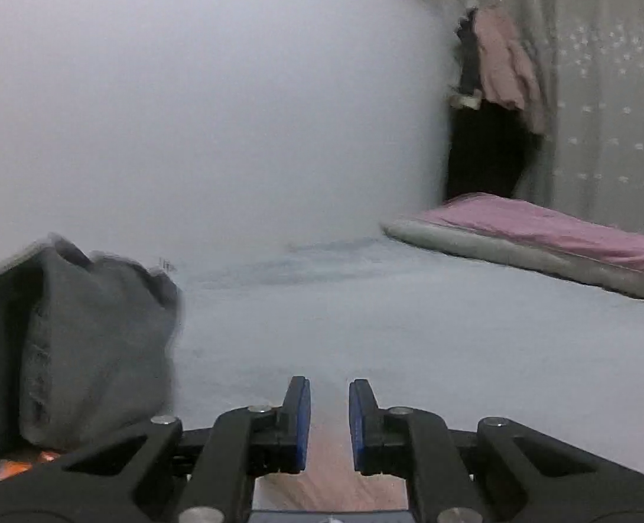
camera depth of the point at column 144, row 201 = 135.7 centimetres
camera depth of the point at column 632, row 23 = 162.2 centimetres
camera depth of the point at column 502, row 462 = 7.4 centimetres
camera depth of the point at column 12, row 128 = 101.9 centimetres
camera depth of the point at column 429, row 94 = 222.3 centimetres
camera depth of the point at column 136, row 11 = 119.7 centimetres
